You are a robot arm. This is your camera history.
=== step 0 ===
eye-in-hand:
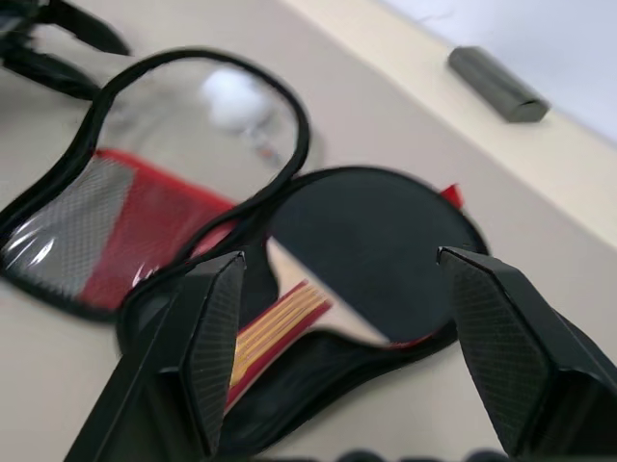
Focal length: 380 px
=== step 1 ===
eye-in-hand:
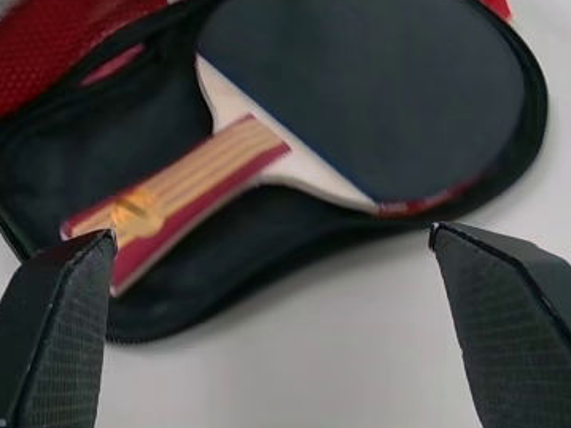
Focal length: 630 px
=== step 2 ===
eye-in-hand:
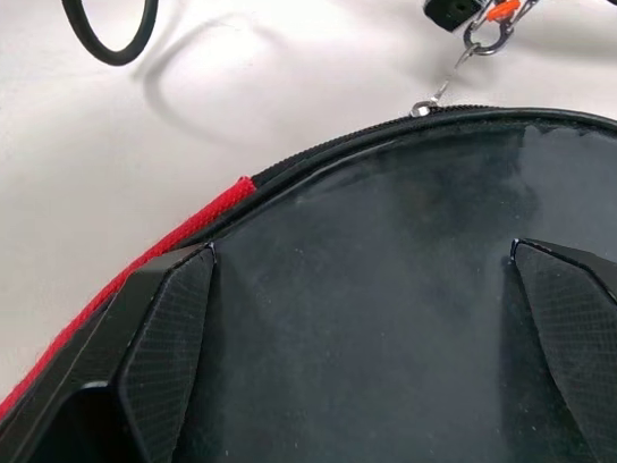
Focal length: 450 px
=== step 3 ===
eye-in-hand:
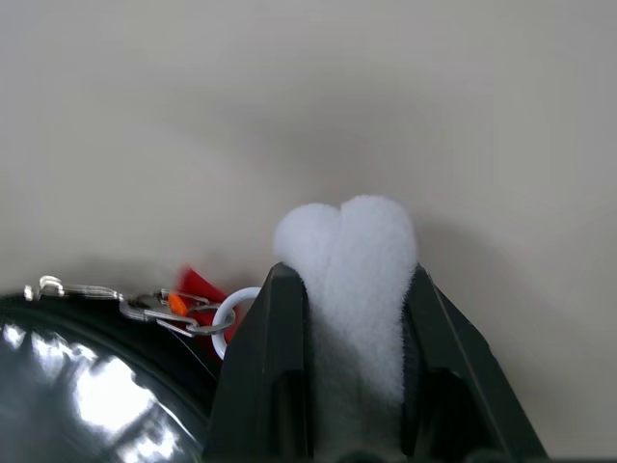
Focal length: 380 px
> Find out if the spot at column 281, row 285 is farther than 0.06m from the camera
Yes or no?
Yes.
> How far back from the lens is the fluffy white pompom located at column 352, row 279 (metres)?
0.069m.
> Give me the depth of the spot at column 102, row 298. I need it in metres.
0.121m.
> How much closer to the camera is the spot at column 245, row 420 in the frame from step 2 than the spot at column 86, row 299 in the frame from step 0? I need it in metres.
0.137m.
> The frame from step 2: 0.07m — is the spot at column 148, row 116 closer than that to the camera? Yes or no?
No.
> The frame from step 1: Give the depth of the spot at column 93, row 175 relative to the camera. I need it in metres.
0.240m.
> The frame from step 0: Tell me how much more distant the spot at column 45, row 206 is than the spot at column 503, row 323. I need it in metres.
0.183m.
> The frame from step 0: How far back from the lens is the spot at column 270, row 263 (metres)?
0.253m.
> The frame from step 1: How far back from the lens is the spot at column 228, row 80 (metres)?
0.282m.
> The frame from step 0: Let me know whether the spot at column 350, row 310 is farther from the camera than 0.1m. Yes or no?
Yes.
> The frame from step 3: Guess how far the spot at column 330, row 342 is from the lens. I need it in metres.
0.067m.
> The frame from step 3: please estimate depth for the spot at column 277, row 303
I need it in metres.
0.067m.
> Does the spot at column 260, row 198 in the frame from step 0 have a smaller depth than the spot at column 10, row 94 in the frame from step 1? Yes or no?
No.
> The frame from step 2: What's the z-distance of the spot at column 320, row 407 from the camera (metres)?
0.087m.
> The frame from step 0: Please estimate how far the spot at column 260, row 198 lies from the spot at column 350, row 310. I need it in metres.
0.105m.
